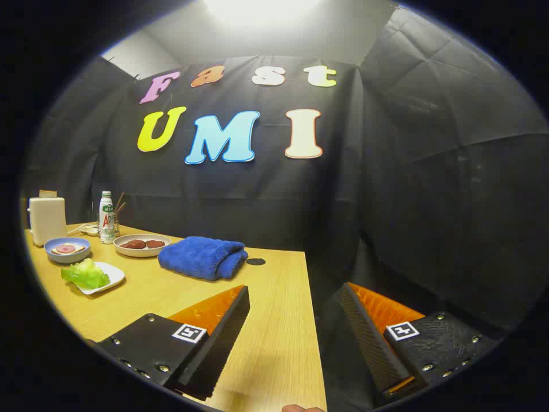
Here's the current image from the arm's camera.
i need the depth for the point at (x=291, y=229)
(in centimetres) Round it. 66 centimetres.
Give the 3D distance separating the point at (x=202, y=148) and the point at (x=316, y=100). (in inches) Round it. 19 inches.
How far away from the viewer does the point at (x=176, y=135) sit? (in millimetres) 708 millimetres.
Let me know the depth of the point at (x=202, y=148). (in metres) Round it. 0.69 metres.
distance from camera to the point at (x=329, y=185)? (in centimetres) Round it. 63 centimetres.
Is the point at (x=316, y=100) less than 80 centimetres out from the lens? Yes.
